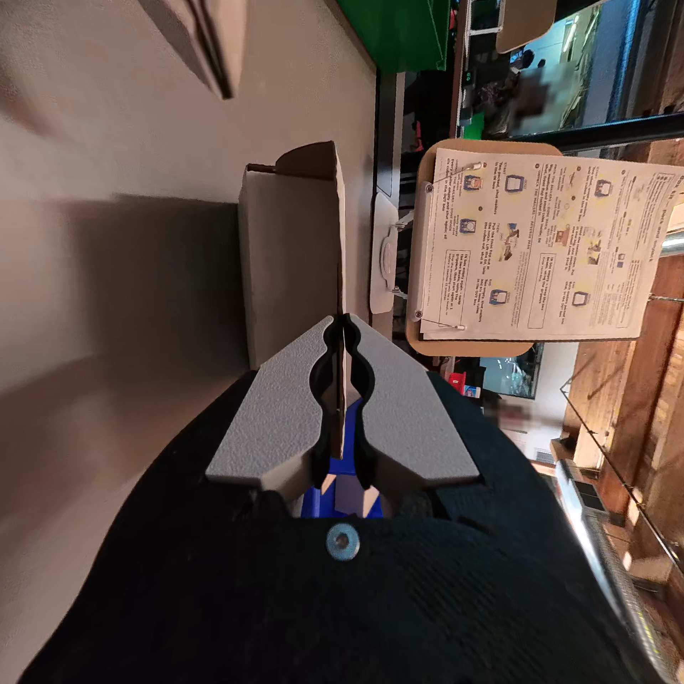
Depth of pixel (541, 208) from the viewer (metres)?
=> 0.460 metres
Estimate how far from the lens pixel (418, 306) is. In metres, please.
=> 0.471 metres
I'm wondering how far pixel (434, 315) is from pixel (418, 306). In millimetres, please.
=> 41 millimetres
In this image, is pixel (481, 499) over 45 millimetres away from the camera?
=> yes
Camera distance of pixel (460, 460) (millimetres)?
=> 68 millimetres
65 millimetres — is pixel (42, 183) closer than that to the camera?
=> no
